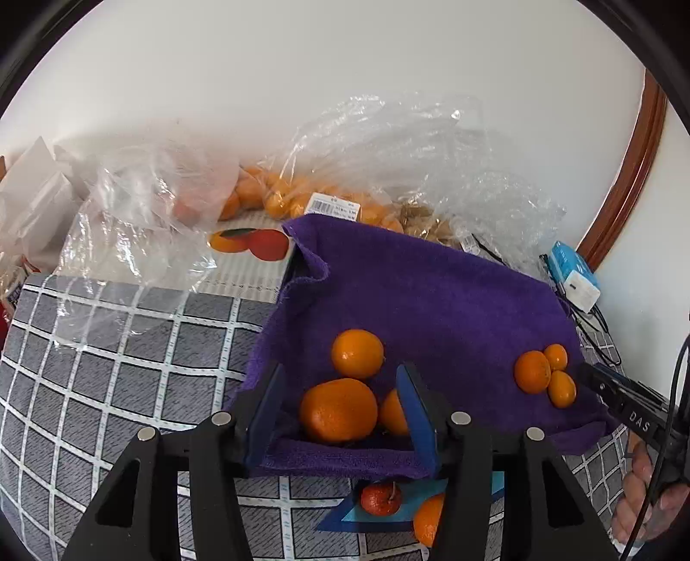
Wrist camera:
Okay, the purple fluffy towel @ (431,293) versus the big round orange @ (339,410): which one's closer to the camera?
The big round orange

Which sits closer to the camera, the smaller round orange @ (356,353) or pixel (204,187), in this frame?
The smaller round orange @ (356,353)

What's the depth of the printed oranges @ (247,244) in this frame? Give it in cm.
25.4 cm

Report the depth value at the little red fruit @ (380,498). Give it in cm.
11.3 cm

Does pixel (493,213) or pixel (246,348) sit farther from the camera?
Pixel (493,213)

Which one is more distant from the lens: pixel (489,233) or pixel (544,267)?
Pixel (544,267)

